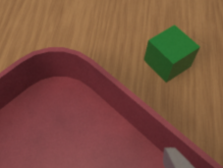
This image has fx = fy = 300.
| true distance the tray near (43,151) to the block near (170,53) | 14.3 cm. |
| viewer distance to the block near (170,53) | 28.6 cm. |
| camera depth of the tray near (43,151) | 26.4 cm. |
